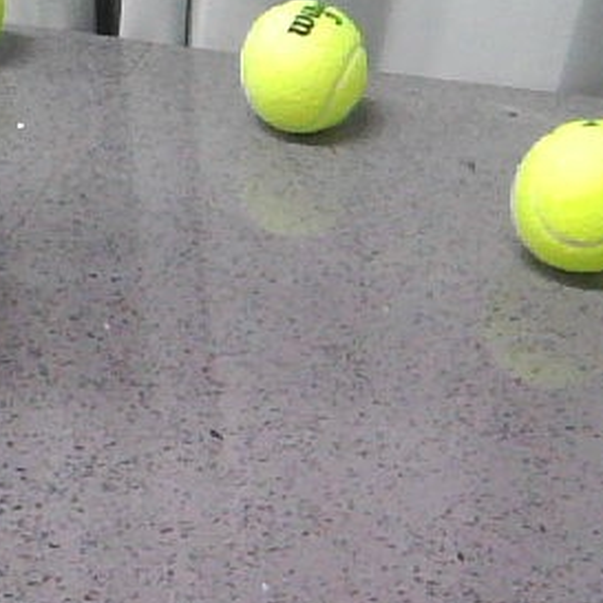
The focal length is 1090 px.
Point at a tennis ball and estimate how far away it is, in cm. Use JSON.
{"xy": [593, 182], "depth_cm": 46.5}
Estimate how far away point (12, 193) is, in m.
0.532
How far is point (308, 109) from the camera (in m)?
0.574
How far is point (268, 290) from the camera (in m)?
0.476
